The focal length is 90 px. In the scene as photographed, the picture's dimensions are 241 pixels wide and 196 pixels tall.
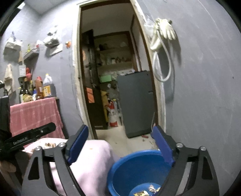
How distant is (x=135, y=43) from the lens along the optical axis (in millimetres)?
1685

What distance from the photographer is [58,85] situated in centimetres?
74.4

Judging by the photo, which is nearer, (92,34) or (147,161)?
(147,161)

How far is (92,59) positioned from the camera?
153.8cm

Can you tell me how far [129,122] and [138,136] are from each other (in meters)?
0.272

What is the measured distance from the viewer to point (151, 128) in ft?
3.939

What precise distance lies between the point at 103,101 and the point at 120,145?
2.892 feet

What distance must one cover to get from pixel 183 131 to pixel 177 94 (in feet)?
1.049

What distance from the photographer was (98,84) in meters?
1.617

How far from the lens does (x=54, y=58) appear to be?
0.706 m

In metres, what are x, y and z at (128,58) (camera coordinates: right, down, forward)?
(0.205, -0.944, 1.952)

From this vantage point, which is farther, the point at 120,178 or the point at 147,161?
the point at 147,161

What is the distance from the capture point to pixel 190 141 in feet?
1.629

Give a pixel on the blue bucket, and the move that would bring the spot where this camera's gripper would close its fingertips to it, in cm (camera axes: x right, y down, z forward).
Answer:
[135,167], offset (7.8, 28.9, 23.0)

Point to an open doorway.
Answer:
[114, 75]

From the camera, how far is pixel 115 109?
1719mm

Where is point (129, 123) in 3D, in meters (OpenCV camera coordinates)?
(0.124, 0.298, 1.186)

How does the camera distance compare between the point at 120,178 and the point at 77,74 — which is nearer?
the point at 120,178

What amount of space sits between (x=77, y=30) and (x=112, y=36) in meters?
1.459

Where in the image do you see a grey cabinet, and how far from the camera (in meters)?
[135, 102], 1.149 meters
